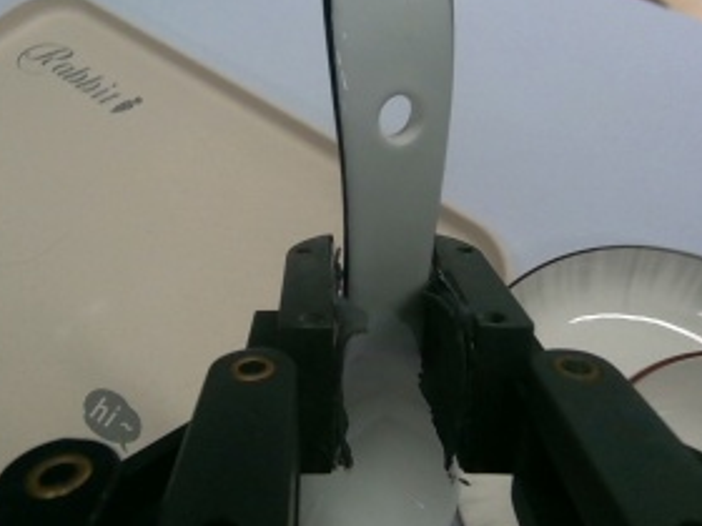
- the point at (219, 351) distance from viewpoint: 0.259m
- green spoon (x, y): green spoon not visible
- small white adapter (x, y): can't see any small white adapter
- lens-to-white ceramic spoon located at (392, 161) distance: 0.084m
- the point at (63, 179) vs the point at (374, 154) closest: the point at (374, 154)
